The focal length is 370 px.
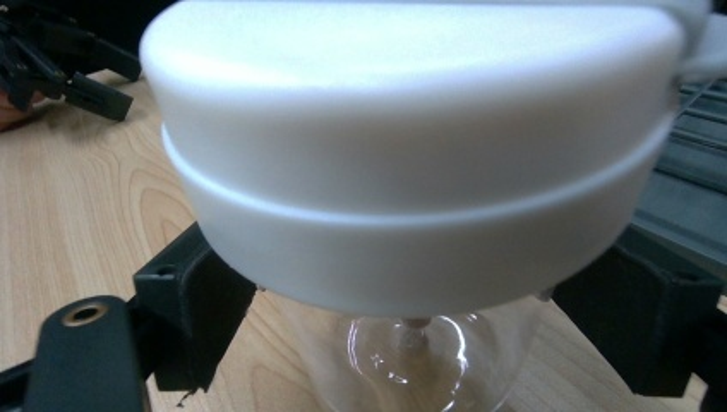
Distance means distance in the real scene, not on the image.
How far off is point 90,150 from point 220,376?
23.1 cm

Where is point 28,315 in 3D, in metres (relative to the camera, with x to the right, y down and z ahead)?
(-0.149, 0.049, 0.165)

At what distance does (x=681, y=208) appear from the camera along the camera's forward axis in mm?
145

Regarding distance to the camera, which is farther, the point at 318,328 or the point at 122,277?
the point at 122,277

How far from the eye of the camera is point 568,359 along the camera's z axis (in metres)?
0.124

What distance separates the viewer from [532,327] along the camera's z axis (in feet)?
0.428

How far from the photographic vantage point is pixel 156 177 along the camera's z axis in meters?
0.237

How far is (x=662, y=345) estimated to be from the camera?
0.207ft

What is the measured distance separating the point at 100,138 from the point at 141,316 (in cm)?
28.8

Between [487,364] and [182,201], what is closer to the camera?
[487,364]

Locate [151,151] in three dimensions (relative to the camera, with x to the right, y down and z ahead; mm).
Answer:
(-149, -38, 262)

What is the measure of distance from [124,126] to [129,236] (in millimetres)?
148

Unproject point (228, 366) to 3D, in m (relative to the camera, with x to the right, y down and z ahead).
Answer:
(-0.049, 0.059, 0.136)

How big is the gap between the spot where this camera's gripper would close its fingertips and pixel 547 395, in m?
0.073

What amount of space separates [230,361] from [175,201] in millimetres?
114

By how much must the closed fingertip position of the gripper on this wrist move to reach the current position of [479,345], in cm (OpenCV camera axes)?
(2.8, 3.8, 0.5)

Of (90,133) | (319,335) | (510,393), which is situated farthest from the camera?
(90,133)

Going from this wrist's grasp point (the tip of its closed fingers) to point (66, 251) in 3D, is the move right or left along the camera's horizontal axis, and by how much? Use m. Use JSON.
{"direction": "left", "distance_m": 0.164}

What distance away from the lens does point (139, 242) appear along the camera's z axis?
19.2 cm

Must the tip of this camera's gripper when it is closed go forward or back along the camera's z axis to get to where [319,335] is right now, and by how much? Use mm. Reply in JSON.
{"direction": "forward", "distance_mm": 27}

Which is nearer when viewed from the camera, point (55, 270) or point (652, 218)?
point (652, 218)

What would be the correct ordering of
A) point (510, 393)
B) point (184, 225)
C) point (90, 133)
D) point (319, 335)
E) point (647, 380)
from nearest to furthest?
point (647, 380)
point (510, 393)
point (319, 335)
point (184, 225)
point (90, 133)

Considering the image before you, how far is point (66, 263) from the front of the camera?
0.187 metres

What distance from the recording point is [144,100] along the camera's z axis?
1.103ft

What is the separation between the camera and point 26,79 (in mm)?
253

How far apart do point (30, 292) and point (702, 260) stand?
28.4cm

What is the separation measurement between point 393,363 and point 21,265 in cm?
19.8
